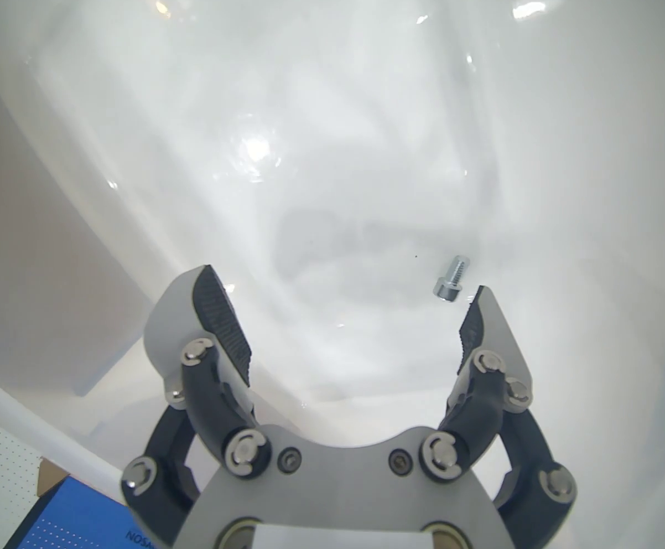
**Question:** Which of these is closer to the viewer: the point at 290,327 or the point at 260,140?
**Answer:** point at 260,140

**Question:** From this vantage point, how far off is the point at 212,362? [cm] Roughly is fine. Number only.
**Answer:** 8

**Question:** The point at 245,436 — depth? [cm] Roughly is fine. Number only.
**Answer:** 6

